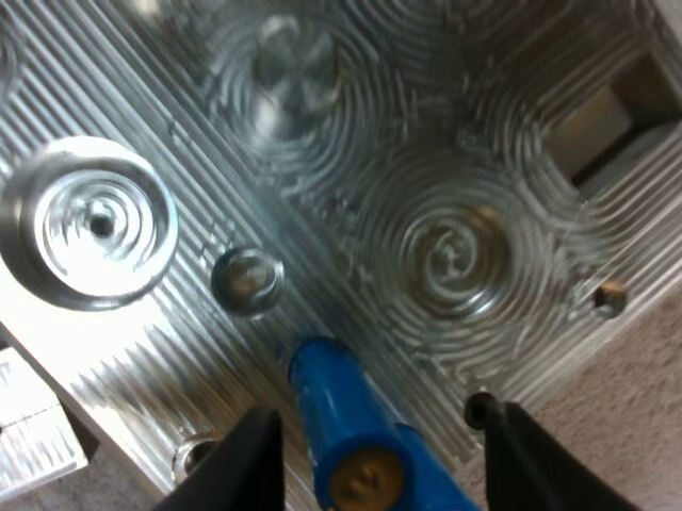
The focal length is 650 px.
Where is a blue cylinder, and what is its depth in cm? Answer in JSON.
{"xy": [360, 460], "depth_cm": 12.0}
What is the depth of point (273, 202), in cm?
16.2
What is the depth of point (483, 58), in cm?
16.8
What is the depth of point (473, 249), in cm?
17.4
